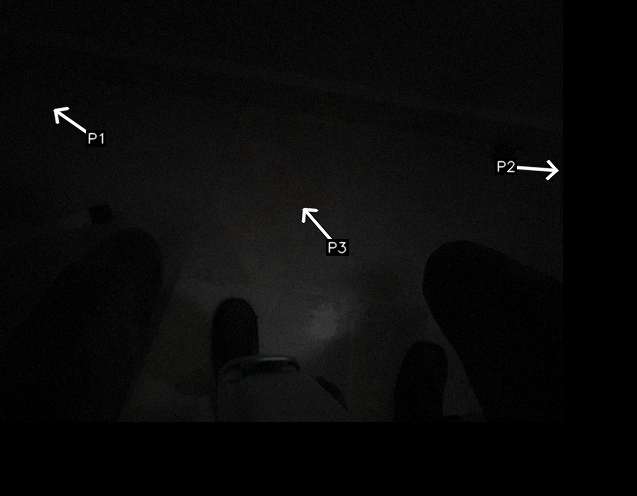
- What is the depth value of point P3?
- 688 mm
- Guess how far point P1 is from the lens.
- 671 mm
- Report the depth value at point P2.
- 751 mm
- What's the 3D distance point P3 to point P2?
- 442 mm
